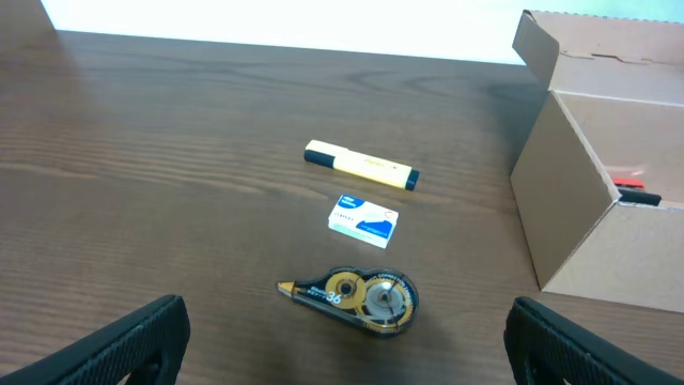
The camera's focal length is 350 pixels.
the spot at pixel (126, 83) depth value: 47.1 centimeters
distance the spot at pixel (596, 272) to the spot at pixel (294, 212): 23.1 centimeters
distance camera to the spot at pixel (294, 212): 31.1 centimeters
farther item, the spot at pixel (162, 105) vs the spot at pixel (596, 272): the spot at pixel (162, 105)
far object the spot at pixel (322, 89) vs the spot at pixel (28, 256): the spot at pixel (322, 89)
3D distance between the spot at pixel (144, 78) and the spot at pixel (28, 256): 30.5 centimeters
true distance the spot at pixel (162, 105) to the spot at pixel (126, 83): 8.9 centimeters
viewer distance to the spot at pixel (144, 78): 48.3 centimeters
